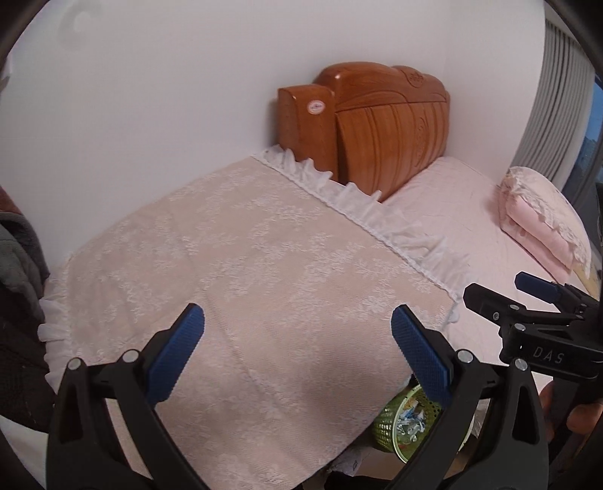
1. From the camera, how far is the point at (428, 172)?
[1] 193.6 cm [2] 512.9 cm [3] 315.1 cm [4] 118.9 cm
[4]
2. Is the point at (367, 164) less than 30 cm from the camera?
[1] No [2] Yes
[1]
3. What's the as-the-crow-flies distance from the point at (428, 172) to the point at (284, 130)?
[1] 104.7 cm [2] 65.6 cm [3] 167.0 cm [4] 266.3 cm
[1]
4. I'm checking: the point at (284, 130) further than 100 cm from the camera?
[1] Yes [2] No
[2]
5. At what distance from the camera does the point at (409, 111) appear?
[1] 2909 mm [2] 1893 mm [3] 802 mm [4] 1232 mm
[3]
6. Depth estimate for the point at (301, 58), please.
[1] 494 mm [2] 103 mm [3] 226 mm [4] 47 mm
[1]
